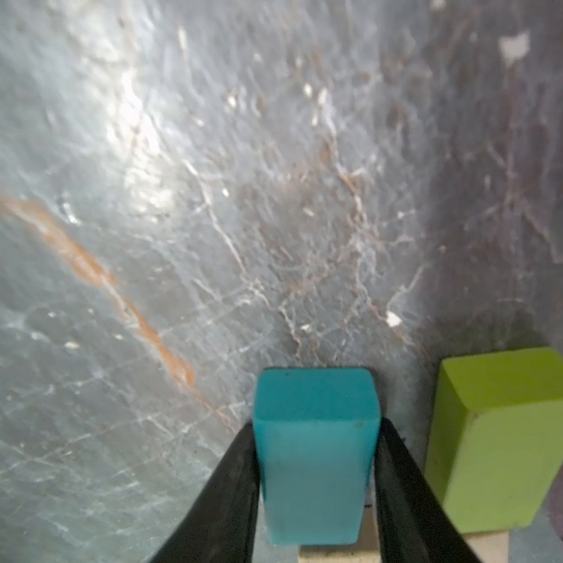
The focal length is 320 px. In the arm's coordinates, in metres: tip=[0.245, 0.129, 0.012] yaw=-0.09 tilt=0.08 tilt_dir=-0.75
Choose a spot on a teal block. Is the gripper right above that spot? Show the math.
Teal block: pixel (313, 468)
Spot straight below the gripper: (315, 452)
Error right in the image ≈ -0.001 m
Error up in the image ≈ 0.009 m (measured in the arm's xy plane; from this camera angle, the point appears below the landing spot)
Image right, in the arm's axes = (cos(yaw), sin(yaw)) = (cos(-0.09), sin(-0.09)) = (0.996, -0.090)
Image up, in the arm's axes = (-sin(yaw), cos(yaw)) = (0.090, 0.996)
Move = error right × image right + error up × image up = -0.001 × (0.996, -0.090) + 0.009 × (0.090, 0.996) = (0.000, 0.009) m
New position = tip + move = (0.245, 0.129) + (0.000, 0.009) = (0.245, 0.138) m
Distance to move = √(0.000² + 0.009²) = 0.009 m
Lined up (within 0.02 m)? 0.009 < 0.02, so yes
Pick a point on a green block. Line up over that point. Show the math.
Green block: pixel (503, 439)
Spot straight below the gripper: (315, 452)
Error right in the image ≈ 0.044 m
Error up in the image ≈ 0.022 m
Image right, in the arm's axes = (cos(yaw), sin(yaw)) = (cos(-0.09), sin(-0.09)) = (0.996, -0.090)
Image up, in the arm's axes = (-sin(yaw), cos(yaw)) = (0.090, 0.996)
Move = error right × image right + error up × image up = 0.044 × (0.996, -0.090) + 0.022 × (0.090, 0.996) = (0.046, 0.018) m
New position = tip + move = (0.245, 0.129) + (0.046, 0.018) = (0.291, 0.147) m
Distance to move = √(0.046² + 0.018²) = 0.049 m
Lined up before moving (within 0.02 m)? 0.049 ≥ 0.02, so no
